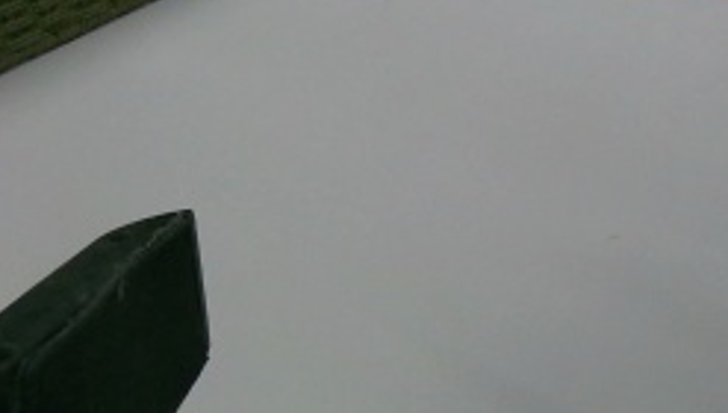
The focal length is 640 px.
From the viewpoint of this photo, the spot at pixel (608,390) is 19.8 cm away.
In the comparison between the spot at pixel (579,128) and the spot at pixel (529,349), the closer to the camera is the spot at pixel (529,349).
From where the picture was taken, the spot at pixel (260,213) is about 29.6 cm away.
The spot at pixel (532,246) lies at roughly 25.0 cm from the camera.
